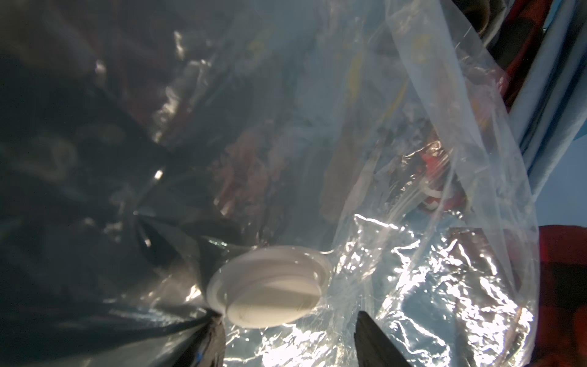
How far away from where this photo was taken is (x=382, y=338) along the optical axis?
73 mm

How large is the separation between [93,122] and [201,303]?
0.210 feet

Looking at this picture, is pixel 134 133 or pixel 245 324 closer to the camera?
pixel 134 133

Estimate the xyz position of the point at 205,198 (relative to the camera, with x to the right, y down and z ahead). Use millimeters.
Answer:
(-29, 3, 70)

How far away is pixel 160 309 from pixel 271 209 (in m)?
0.050

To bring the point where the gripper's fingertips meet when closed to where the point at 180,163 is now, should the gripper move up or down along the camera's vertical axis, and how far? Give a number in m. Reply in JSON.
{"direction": "up", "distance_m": 0.058}

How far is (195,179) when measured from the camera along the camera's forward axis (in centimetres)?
6.6

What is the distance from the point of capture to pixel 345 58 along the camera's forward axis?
0.260 feet

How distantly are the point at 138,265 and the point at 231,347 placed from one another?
58mm

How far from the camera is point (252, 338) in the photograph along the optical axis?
3.95 inches

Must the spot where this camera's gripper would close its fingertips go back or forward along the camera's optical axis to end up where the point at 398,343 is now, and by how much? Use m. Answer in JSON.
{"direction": "forward", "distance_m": 0.073}

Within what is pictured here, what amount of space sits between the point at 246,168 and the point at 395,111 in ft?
0.268

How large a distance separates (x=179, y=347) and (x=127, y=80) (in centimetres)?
8.5

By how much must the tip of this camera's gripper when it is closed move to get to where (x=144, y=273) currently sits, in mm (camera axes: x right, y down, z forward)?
(-48, -25, -28)

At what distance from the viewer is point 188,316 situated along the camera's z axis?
7.6 centimetres

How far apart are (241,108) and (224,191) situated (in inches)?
1.06

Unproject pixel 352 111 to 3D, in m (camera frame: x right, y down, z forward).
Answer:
(0.027, -0.032, 0.089)

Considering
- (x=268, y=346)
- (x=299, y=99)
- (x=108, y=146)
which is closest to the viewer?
(x=108, y=146)

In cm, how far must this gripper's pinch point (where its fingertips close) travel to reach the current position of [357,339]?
3.0

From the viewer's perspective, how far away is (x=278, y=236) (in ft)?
0.295

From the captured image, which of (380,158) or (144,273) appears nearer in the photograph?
(144,273)

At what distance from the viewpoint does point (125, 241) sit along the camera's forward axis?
0.204 feet

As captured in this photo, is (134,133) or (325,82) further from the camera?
(325,82)

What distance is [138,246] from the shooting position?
0.211 feet

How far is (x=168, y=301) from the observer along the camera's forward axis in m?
0.071

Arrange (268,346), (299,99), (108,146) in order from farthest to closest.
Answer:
(268,346) → (299,99) → (108,146)

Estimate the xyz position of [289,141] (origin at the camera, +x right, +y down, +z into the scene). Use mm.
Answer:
(0, -17, 77)
